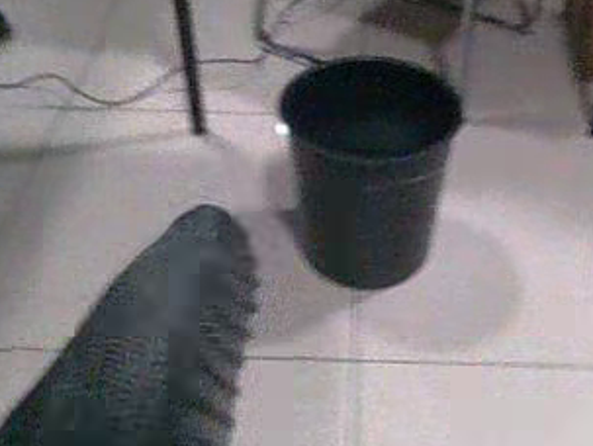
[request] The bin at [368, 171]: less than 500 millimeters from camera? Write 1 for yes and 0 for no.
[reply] 0
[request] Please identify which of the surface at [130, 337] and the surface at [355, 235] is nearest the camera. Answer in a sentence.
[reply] Between the surface at [130, 337] and the surface at [355, 235], the lens is nearest to the surface at [130, 337].
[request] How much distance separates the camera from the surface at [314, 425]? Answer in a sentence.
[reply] Along the camera's viewing axis, the surface at [314, 425] is 993 millimeters out.
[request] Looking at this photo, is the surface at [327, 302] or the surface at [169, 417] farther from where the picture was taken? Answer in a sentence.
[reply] Given the surface at [327, 302] and the surface at [169, 417], the farther one from the lens is the surface at [327, 302].
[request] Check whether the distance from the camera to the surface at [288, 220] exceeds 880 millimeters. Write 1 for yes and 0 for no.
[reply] 1
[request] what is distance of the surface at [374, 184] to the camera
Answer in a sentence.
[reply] Seen from the camera, the surface at [374, 184] lies at a depth of 980 millimeters.
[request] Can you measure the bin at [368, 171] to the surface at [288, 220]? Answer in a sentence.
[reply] Measured point to point, the bin at [368, 171] and the surface at [288, 220] are 311 millimeters apart.
